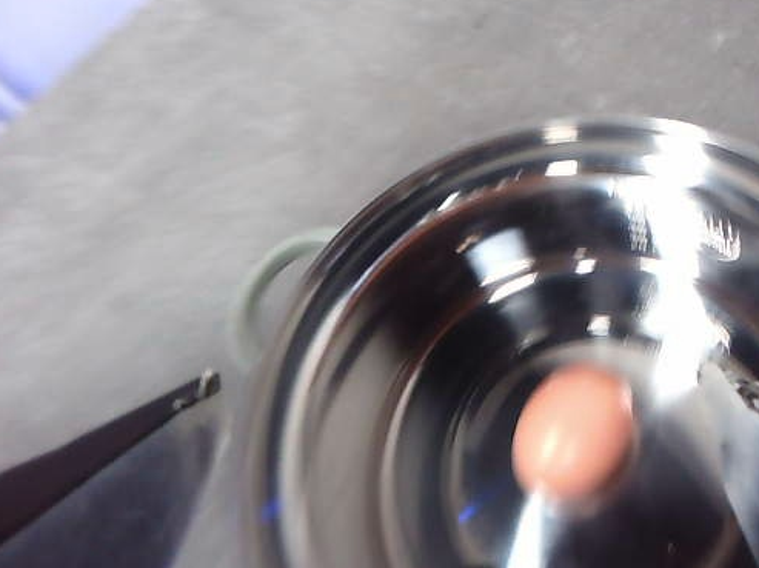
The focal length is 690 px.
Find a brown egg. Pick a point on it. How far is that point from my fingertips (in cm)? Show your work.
Where the fingertips would meet: pixel (470, 391), depth: about 13.4 cm
Brown egg: pixel (573, 436), depth: about 27.1 cm
Forward = object depth - fingertip depth = 27.1 - 13.4 = 13.7 cm
Right of the fingertips: about 4.0 cm
Down from the fingertips: about 4.4 cm
Straight-line distance = sqrt(forward^2 + right^2 + down^2) = sqrt(13.7^2 + 4.0^2 + 4.4^2) = 14.9 cm
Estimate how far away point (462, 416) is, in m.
0.326
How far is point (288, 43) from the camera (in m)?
0.571
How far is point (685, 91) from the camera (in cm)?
44.3
